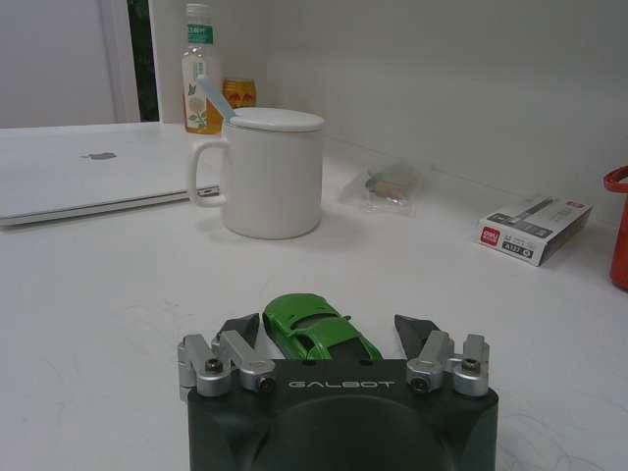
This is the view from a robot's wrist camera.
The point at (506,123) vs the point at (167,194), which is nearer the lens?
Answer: The point at (167,194).
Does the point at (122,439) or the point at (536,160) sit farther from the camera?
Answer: The point at (536,160).
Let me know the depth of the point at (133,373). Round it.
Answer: 0.19 meters.
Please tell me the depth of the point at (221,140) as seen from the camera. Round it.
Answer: 0.30 meters.
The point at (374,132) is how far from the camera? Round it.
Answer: 0.65 meters.
